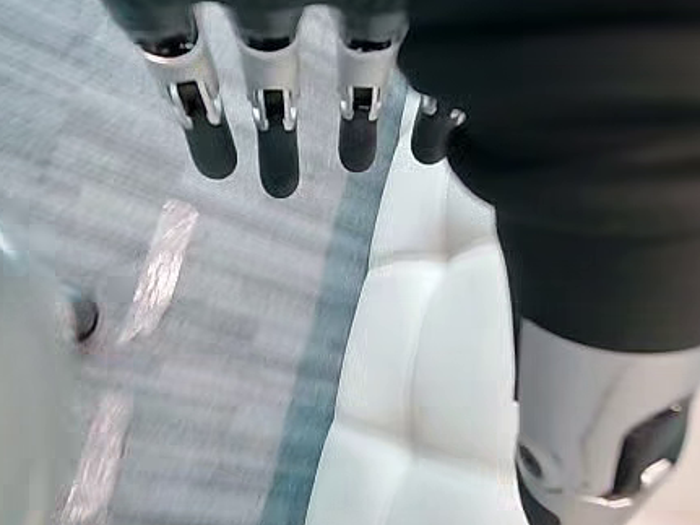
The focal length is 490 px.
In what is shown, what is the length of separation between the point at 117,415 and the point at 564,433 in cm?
58.9

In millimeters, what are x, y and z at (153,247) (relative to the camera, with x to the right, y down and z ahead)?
(-251, -19, 613)

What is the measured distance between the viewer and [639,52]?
5.0 cm

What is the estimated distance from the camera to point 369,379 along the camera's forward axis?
56.6cm

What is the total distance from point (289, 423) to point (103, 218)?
35.8cm

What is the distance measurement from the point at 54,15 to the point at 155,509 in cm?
60.4

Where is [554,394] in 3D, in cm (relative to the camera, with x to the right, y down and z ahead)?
(3.1, 2.0, 7.5)

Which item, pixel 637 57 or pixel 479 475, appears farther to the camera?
pixel 479 475

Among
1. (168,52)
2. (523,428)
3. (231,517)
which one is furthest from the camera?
(231,517)

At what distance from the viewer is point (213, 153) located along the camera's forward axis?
0.17m

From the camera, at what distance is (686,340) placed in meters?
0.06

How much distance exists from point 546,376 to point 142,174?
0.63 metres

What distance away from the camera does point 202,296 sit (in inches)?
24.91

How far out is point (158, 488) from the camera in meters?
0.56

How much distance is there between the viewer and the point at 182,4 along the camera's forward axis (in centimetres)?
7.9

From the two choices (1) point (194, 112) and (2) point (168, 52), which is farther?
(1) point (194, 112)

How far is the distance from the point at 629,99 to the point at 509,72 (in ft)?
0.04

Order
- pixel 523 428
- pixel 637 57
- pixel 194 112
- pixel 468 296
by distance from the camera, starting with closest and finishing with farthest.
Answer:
1. pixel 637 57
2. pixel 523 428
3. pixel 194 112
4. pixel 468 296

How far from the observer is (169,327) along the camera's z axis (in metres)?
0.60

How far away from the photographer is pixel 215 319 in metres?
0.64

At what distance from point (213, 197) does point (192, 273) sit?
0.11 metres

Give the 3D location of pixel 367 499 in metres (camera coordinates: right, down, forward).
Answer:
(0.017, 0.241, 0.486)
